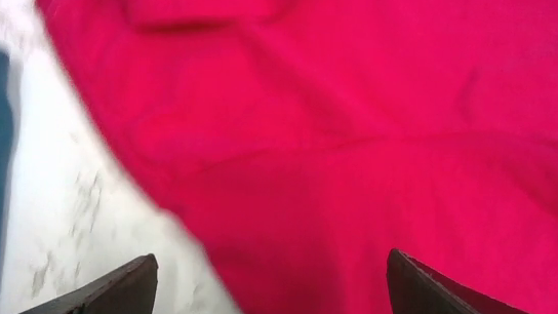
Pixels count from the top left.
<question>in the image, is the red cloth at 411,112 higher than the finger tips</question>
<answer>Yes.</answer>
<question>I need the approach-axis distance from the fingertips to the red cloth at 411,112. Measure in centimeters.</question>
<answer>10.1cm.</answer>
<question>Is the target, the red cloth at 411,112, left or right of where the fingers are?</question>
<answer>Right.</answer>
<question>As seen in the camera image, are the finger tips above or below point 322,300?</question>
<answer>Above.</answer>
